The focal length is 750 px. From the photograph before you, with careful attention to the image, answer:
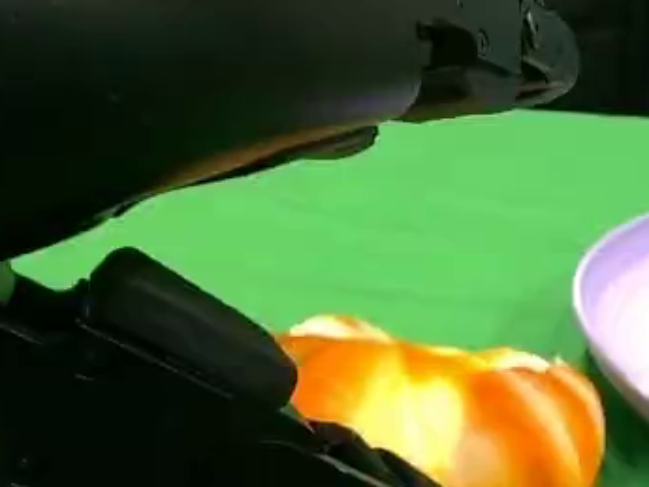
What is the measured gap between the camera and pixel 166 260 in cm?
37.3

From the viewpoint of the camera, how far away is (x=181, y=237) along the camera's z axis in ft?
1.310

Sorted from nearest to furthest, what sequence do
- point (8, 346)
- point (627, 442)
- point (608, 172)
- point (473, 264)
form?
point (8, 346) → point (627, 442) → point (473, 264) → point (608, 172)

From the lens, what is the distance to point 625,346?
23.7 centimetres

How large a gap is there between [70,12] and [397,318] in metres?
0.239

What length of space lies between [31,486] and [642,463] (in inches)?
6.55

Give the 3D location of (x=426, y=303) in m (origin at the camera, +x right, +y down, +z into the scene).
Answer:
(0.042, 0.025, 0.301)

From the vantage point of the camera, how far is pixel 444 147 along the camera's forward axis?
0.506 m

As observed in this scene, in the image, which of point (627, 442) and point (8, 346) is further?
point (627, 442)

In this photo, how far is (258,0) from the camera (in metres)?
0.072

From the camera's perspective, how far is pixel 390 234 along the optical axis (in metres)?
0.373

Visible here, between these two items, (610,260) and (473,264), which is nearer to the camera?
(610,260)

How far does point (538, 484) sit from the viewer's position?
0.155 metres

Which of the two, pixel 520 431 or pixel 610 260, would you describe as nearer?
pixel 520 431

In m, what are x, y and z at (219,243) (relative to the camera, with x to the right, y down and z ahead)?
(-0.051, 0.001, 0.386)

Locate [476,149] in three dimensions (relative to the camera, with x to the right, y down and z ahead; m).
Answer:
(0.102, -0.063, 0.494)

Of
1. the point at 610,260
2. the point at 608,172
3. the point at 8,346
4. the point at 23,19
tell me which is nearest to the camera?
the point at 23,19

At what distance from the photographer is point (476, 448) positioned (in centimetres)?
15.4

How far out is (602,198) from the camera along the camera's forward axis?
39.0 centimetres

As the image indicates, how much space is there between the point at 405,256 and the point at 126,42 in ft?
0.942

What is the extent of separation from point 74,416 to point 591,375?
0.633ft

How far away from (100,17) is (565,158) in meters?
0.432

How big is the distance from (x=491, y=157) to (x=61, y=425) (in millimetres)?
417
